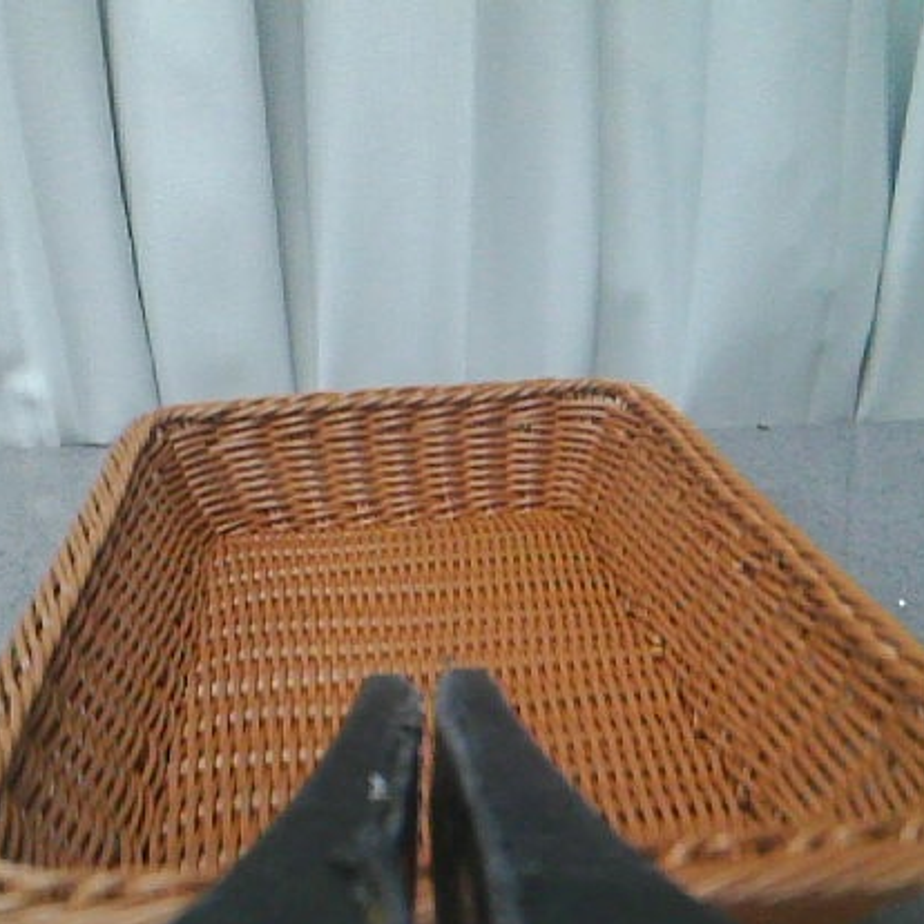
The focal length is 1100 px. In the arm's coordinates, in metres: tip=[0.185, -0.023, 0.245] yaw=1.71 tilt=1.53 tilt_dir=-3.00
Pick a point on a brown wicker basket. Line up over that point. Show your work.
Brown wicker basket: at (864, 739)
Going straight down, the gripper lands: below the image
Error right in the image ~ 0.119 m
Error up in the image ~ 0.143 m
Image right, in the arm's axes = (cos(yaw), sin(yaw)) = (cos(1.71), sin(1.71)) = (-0.139, 0.990)
Image up, in the arm's axes = (-sin(yaw), cos(yaw)) = (-0.990, -0.139)
Move = error right * image right + error up * image up = 0.119 * (-0.139, 0.990) + 0.143 * (-0.990, -0.139) = (-0.158, 0.098) m
Goal = tip + move = (0.185, -0.023) + (-0.158, 0.098) = (0.027, 0.075) m
Length of the move = sqrt((-0.158)**2 + 0.098**2) = 0.186 m
Lined up before the move (within 0.02 m)? 0.186 >= 0.02, so no
